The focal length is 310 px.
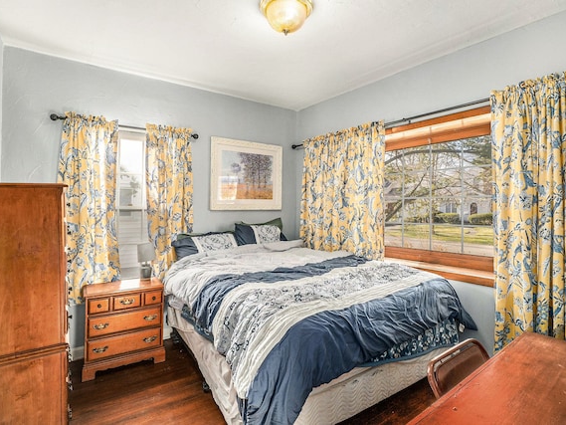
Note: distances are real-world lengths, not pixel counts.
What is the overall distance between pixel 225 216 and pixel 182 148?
0.89 m

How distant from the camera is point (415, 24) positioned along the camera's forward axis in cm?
220

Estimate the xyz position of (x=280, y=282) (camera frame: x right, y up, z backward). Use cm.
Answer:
(-2, -49, -217)

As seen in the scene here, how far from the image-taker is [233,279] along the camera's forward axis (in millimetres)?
2229

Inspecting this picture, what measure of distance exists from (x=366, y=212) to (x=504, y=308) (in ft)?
4.49

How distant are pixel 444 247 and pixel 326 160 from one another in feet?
5.02

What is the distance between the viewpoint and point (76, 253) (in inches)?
105

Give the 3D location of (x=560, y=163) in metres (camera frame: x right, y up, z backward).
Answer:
(1.75, 0.31, -1.91)

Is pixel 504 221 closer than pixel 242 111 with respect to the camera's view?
Yes

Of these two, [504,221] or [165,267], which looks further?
[165,267]

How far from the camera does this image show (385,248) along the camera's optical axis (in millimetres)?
3279

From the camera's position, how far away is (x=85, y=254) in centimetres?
271

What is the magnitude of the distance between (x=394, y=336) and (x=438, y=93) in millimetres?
2085

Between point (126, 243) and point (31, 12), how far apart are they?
191 centimetres

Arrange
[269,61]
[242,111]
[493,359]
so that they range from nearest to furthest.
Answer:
1. [493,359]
2. [269,61]
3. [242,111]

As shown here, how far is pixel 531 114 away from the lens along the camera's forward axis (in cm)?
205

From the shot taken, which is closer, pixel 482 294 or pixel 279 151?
pixel 482 294

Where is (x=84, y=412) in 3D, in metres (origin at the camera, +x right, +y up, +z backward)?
(-1.28, -1.29, -2.01)

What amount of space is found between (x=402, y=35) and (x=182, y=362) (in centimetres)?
320

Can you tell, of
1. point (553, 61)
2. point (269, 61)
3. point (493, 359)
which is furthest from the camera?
point (269, 61)

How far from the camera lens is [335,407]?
167 centimetres

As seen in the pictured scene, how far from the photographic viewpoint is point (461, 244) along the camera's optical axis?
9.01 ft

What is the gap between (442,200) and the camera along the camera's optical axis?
288 centimetres
